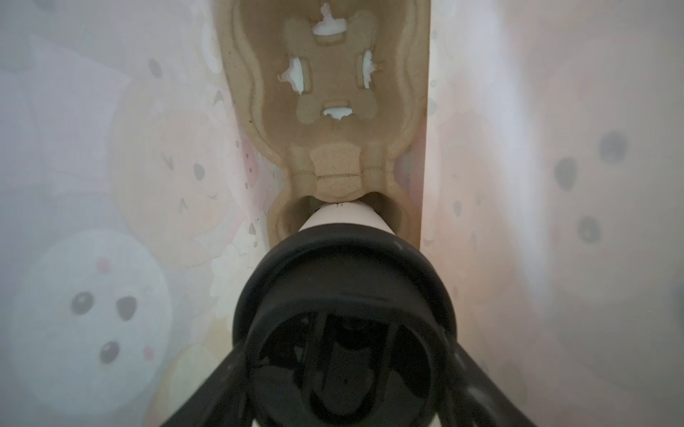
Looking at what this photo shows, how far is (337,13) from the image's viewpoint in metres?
0.130

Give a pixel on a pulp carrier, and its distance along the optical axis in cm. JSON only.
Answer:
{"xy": [329, 93], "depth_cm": 15.4}

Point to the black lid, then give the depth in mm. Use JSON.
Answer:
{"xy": [344, 266], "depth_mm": 78}

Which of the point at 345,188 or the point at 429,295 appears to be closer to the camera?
the point at 429,295

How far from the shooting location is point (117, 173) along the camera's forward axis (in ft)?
0.268

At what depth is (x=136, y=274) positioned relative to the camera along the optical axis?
8.6cm

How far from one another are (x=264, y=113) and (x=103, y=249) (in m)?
0.096

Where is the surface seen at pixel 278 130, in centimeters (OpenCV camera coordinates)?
(-4.3, -4.3, 15.1)

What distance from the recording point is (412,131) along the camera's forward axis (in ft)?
0.464

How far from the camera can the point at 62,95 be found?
6.8 cm

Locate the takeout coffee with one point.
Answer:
(346,214)

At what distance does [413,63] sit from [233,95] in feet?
0.335

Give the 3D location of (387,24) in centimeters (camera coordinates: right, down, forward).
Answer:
(2.2, -8.9, 12.7)

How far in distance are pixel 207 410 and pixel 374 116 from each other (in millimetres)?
146

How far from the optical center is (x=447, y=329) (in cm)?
8.6

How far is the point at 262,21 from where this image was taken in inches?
4.97

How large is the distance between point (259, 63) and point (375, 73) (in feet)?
0.218

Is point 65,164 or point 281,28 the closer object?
point 65,164

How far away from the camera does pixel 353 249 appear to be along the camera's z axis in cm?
8.4
